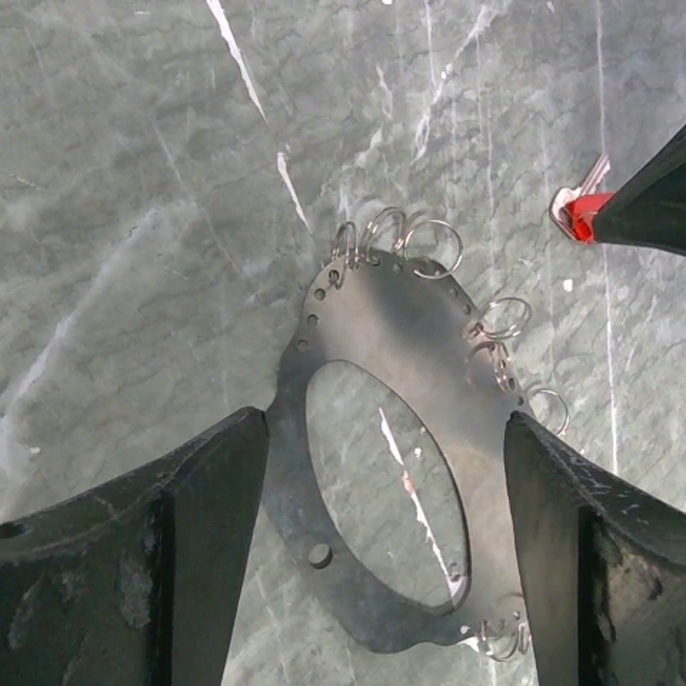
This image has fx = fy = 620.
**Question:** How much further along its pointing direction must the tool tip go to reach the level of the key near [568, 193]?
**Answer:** 16 centimeters

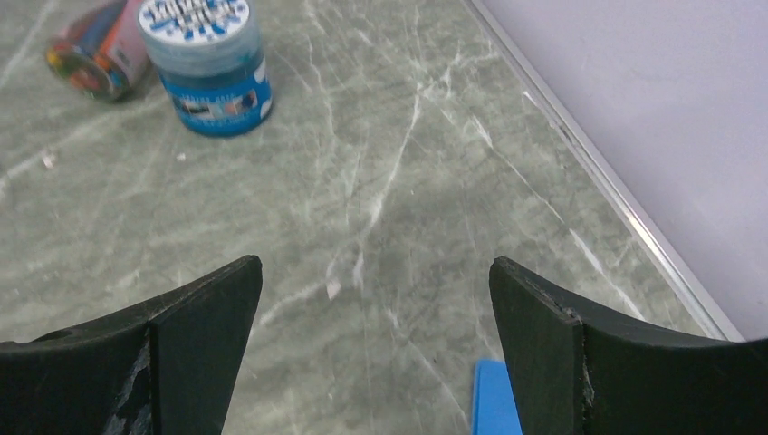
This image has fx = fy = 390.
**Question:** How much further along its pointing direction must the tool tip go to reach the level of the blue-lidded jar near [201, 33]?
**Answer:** 13 centimeters

